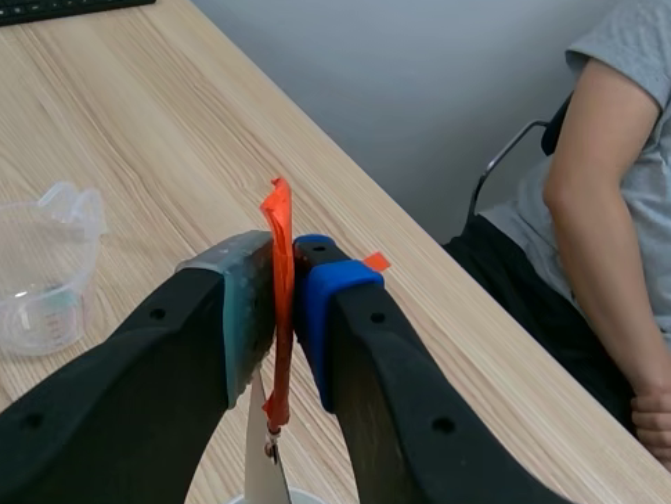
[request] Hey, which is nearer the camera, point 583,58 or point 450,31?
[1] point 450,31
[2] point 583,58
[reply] 2
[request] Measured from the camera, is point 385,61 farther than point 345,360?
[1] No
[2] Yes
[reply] 2
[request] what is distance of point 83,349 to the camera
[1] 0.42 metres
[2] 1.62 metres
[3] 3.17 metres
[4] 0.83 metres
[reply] 1
